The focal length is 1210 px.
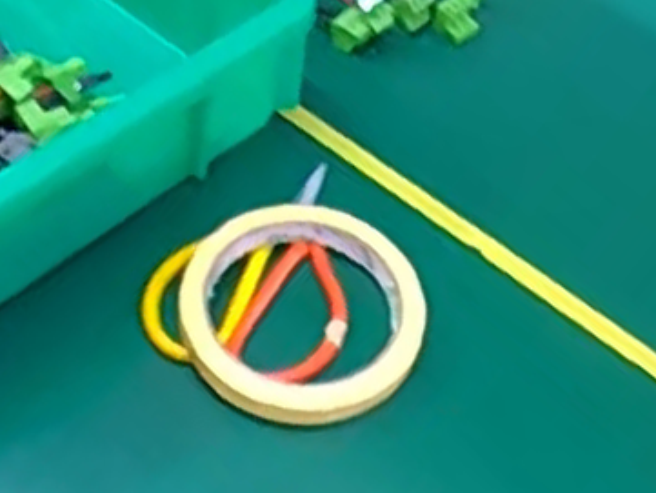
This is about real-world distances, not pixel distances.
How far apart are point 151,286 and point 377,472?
4.76 inches

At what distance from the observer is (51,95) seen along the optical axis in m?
0.504

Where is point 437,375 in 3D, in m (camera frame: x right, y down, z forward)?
(0.042, 0.050, 0.474)

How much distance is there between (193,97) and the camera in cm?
47.8

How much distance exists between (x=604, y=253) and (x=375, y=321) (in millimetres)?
373

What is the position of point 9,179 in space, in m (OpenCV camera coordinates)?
(-0.115, -0.024, 0.433)

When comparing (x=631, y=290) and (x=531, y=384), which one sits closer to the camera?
(x=531, y=384)

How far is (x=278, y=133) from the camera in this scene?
56.0cm

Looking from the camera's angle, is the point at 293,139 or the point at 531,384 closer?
the point at 531,384

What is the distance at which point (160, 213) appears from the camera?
1.706 ft

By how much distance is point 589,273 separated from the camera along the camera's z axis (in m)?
0.824

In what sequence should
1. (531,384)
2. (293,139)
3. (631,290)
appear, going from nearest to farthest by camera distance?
(531,384) → (293,139) → (631,290)

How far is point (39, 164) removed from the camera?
0.438 metres

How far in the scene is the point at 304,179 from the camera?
545mm

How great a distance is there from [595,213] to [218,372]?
42.8 cm

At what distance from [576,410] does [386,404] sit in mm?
73

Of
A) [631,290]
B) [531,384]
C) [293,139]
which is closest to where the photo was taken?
[531,384]

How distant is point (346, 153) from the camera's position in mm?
561

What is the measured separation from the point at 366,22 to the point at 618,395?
8.84 inches

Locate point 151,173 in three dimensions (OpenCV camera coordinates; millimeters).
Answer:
(-74, -31, 509)

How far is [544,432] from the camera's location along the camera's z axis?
18.29 inches

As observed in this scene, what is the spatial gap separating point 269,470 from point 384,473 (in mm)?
42
